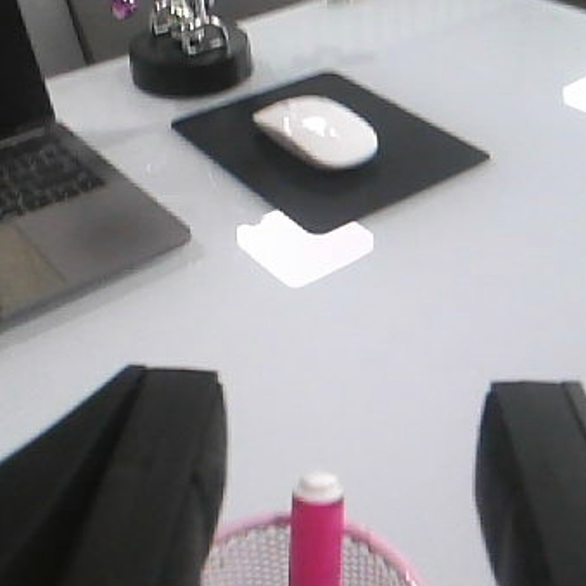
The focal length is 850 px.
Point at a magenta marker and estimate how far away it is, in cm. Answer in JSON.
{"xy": [318, 495], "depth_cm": 24.6}
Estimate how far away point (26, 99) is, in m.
0.64
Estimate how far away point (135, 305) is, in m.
0.49
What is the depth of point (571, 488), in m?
0.09
